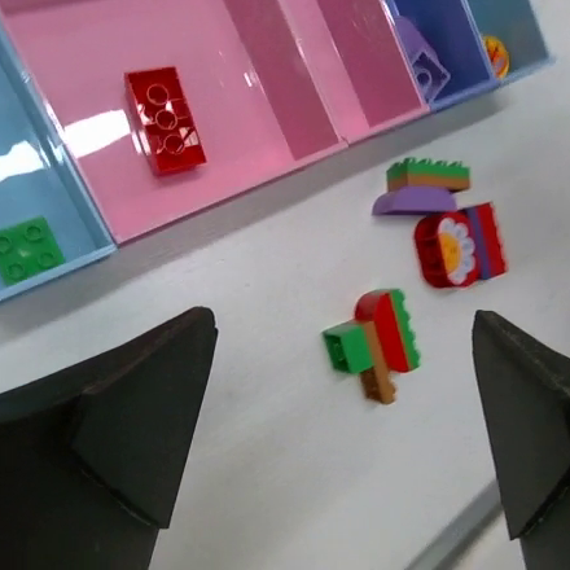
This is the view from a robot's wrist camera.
(1) Zoomed in at the top of this image and scrolling down, which of the green lego near (25, 251) or the red lego near (171, 145) comes into view first? Answer in JSON.
Solution: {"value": "the red lego"}
(2) Which side, right or left, should the arm veer to deliberately nudge the green lego near (25, 251)? Answer in JSON.
Solution: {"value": "left"}
(3) Shifting the red lego near (171, 145) which way, left or right in the camera view, would widen the horizontal gap between it and the purple lego near (413, 200)? Answer in JSON.
Solution: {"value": "left"}
(4) If the arm is centered on the green lego near (25, 251) and needs to be centered on the purple lego near (413, 200), does it move right or left in the camera view? Answer in JSON.
Solution: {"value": "right"}
(5) If y increases upward from the bottom of the image, is the y of the red lego near (171, 145) minus the y of the green lego near (25, 251) positive or negative? Answer in JSON.
Solution: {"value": "positive"}
(6) Suppose the red lego near (171, 145) were carried across to the other side of the gripper. Would the gripper then be to the left of it, as the camera sees it? Answer in JSON.
Solution: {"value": "yes"}
